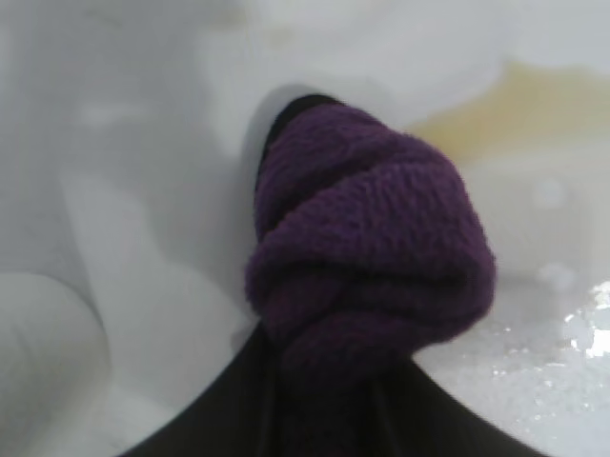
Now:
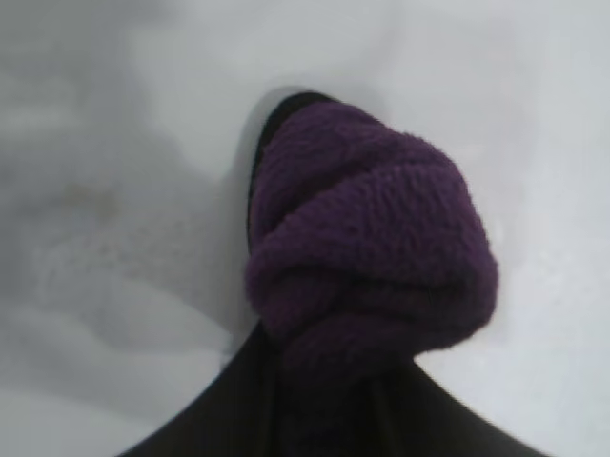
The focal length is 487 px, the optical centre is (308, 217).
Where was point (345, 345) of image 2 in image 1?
on the gripper
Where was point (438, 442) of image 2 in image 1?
on the gripper
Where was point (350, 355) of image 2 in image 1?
on the gripper
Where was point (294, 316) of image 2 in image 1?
moved
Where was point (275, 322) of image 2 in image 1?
on the gripper
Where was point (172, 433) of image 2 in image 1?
on the gripper
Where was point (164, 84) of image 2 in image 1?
out of view
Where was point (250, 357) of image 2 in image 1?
on the gripper
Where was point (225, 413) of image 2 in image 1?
on the gripper
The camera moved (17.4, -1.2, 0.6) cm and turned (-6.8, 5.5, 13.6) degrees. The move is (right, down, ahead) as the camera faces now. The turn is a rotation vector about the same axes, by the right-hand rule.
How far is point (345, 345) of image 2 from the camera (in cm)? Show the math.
In image 1: it moves with the camera, so can't triangulate
Estimated depth ≈ 8.9 cm
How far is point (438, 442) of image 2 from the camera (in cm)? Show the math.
In image 1: it moves with the camera, so can't triangulate
Estimated depth ≈ 6.5 cm
